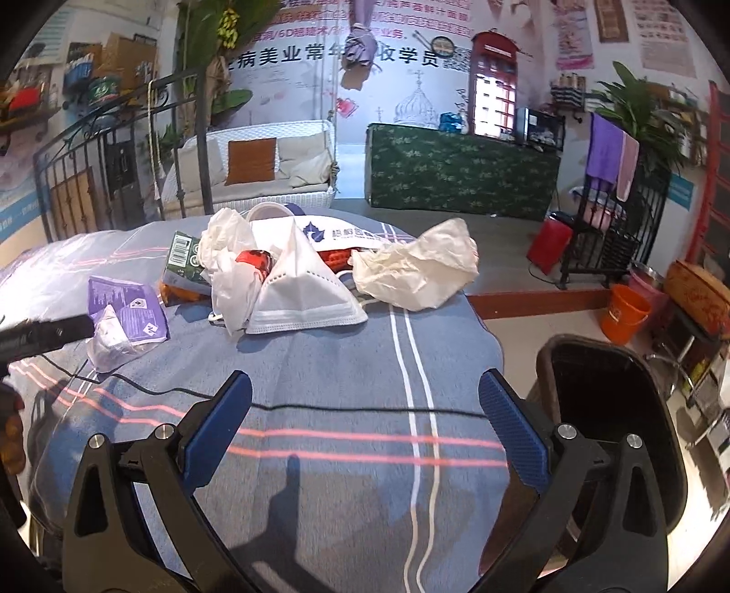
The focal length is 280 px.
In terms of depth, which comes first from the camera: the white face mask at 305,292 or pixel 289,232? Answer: white face mask at 305,292
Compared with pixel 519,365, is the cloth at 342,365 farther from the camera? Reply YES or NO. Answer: NO.
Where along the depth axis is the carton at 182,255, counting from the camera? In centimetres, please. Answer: 23
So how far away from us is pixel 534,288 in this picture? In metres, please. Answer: 1.34
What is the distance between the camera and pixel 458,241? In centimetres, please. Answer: 23
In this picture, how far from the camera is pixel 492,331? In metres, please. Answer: 1.27
